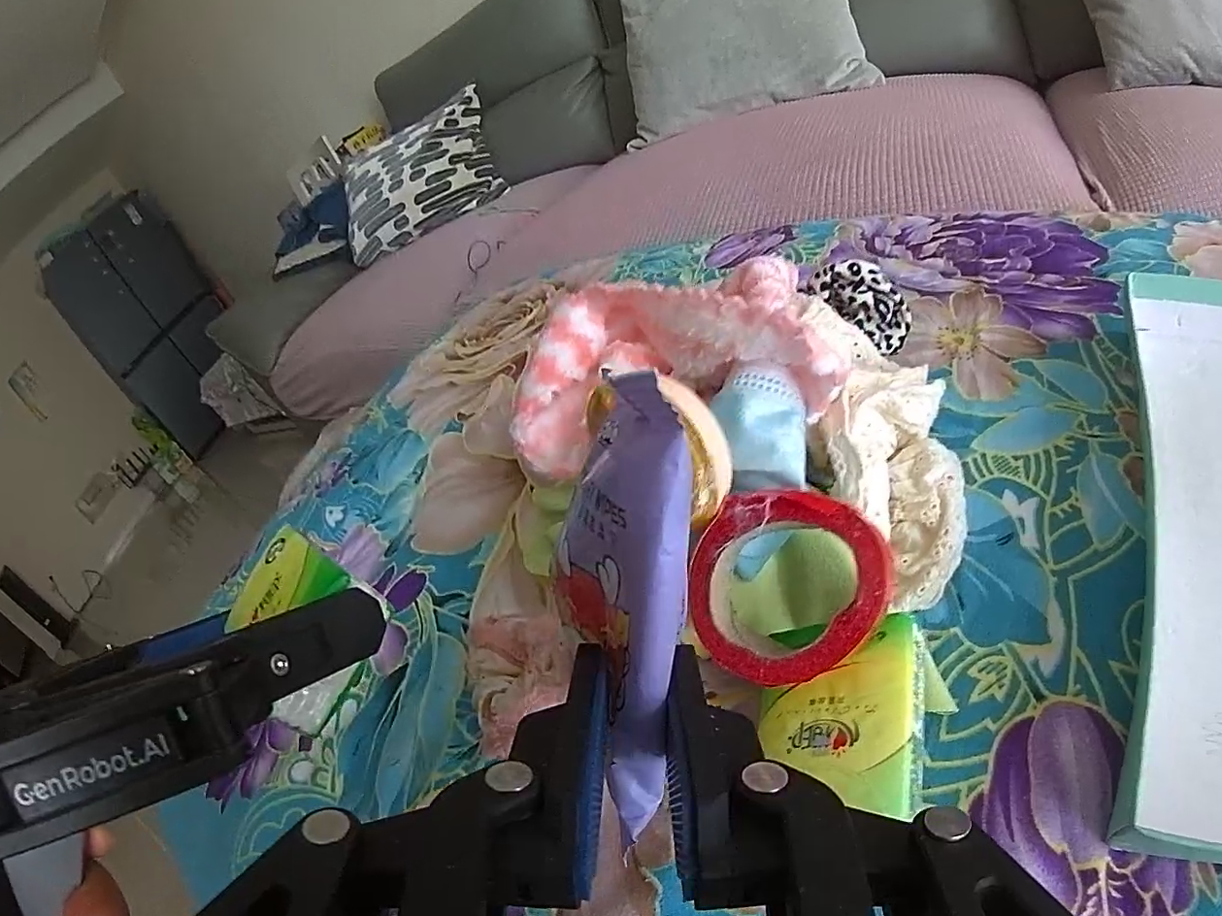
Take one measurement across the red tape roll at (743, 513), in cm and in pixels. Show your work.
Real span ~ 5.2 cm
Edges: (791, 490), (791, 683)
Span in the image = 683 - 490 = 193 px
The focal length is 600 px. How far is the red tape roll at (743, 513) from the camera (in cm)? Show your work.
Distance from the camera = focal length * real span / span in the image = 600 * 5.2 / 193 = 16.2 cm
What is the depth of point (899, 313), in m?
0.24
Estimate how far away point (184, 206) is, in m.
2.48
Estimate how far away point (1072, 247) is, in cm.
25.2
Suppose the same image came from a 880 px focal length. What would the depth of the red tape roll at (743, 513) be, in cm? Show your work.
Distance from the camera = focal length * real span / span in the image = 880 * 5.2 / 193 = 23.7 cm
